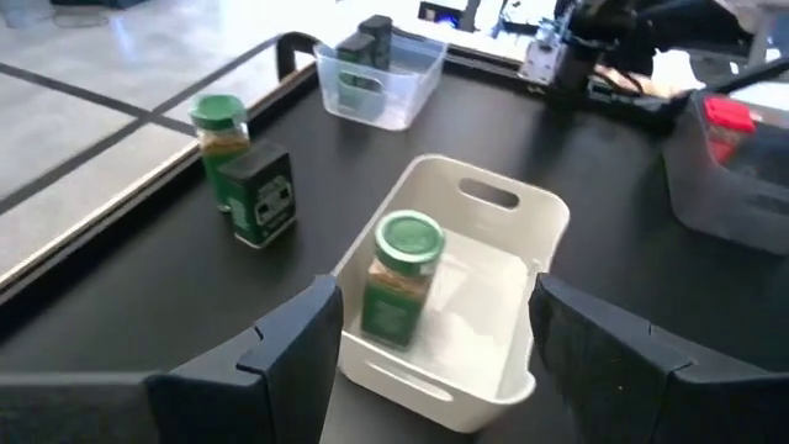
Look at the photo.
Q1. Quick one: the green-lidded spice jar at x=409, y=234 wider than 0.06 m?
[a] Yes
[b] No
A1. b

Q2. In the picture, is the red lid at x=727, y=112 further left or further right than the green-lidded spice jar?
[a] right
[b] left
A2. a

Q3. To be placed on the red lid, does the green-lidded spice jar have to go down or up in the frame?
[a] up
[b] down
A3. a

Q4. The green-lidded spice jar is fixed in place. Closer to the camera or farther from it: which way does the red lid have to go to reach it?
[a] closer
[b] farther
A4. a

